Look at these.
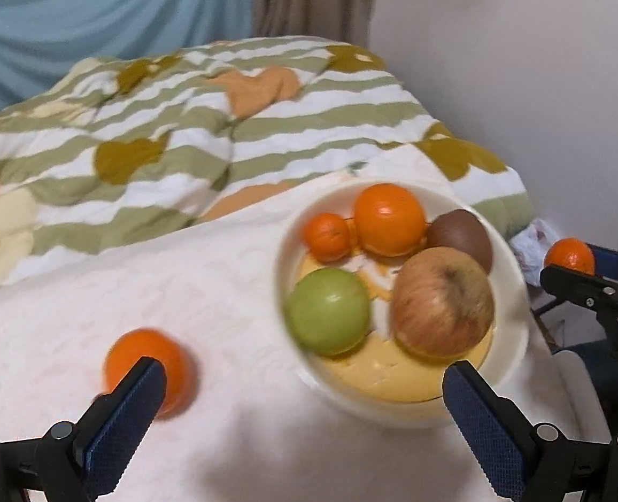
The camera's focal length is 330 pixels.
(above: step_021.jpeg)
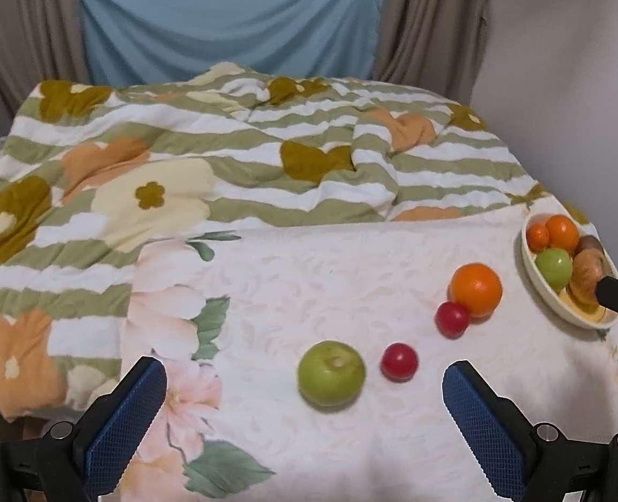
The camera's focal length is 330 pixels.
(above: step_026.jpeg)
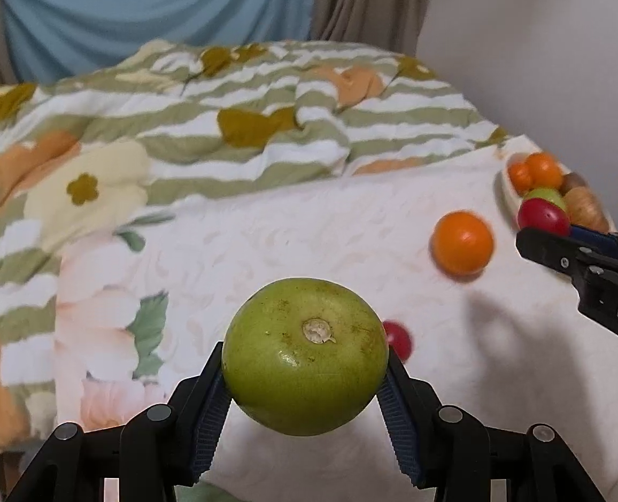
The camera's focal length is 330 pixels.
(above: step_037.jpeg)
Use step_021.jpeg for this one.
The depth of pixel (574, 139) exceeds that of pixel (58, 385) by 12.5in.
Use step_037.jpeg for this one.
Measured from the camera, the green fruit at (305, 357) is 3.2in away.
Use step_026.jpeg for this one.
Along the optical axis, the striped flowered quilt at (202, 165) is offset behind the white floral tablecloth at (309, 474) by 18.6in.
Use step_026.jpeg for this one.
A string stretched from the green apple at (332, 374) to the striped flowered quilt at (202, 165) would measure 23.4in.
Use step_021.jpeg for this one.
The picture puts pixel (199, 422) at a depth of 7.4in.
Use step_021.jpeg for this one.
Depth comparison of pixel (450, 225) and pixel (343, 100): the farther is pixel (343, 100).
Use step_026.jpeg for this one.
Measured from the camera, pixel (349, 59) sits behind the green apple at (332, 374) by 45.1in.
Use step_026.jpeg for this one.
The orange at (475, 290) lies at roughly 11.5in from the camera.
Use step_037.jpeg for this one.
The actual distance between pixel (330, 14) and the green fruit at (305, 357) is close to 58.3in.
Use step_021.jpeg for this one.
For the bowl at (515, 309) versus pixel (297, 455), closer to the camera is pixel (297, 455).
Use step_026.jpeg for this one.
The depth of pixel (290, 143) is 29.1in.
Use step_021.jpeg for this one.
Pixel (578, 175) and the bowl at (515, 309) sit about 21.9in from each other.
